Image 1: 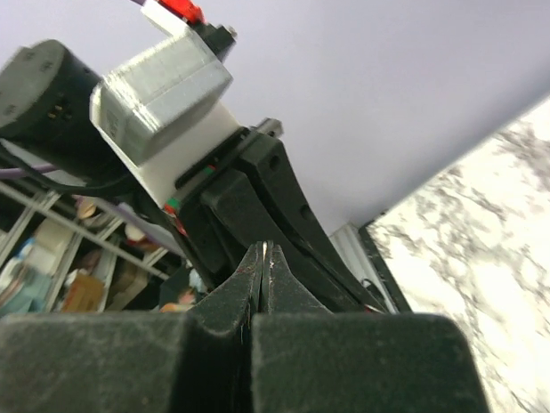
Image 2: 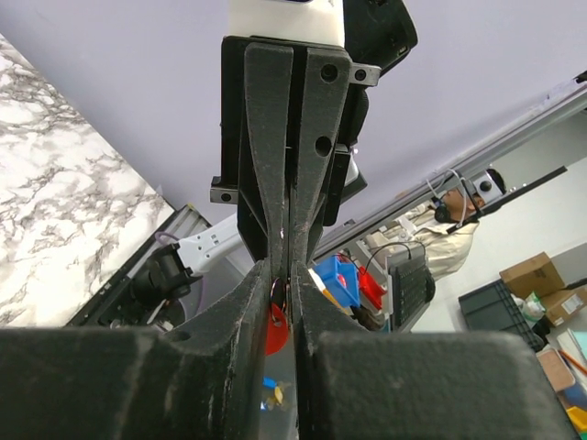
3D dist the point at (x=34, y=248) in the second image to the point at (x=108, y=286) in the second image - 12.9cm
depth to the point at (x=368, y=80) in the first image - 65.9cm
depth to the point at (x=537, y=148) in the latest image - 296.2cm
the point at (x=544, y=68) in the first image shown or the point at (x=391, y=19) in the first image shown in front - the point at (x=391, y=19) in the first image shown
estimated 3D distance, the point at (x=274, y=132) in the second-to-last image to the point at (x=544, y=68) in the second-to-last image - 78.9cm
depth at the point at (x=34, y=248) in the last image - 56.1cm
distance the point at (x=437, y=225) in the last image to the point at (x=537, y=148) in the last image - 193.3cm
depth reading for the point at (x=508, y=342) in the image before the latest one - 50.9cm
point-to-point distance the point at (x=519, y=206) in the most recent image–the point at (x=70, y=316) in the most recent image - 335.8cm
